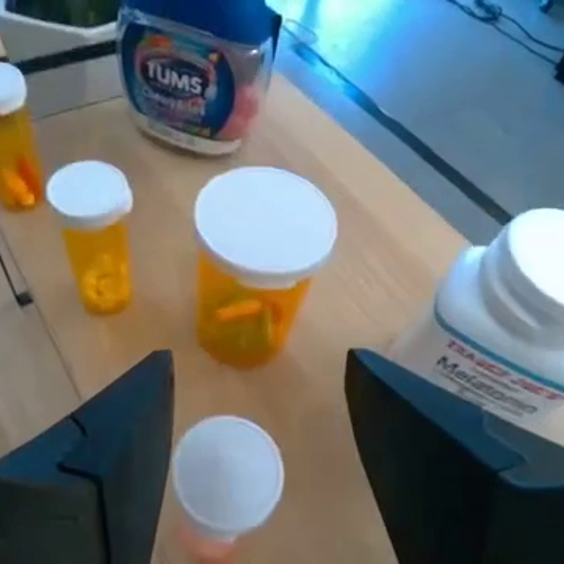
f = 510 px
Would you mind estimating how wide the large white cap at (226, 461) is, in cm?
Approximately 2.5 cm.
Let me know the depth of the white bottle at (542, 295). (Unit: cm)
Estimated at 13.0 cm.
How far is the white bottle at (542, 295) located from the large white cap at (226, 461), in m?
It's about 0.091 m.
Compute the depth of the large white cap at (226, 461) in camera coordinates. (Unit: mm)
It's 118 mm away.
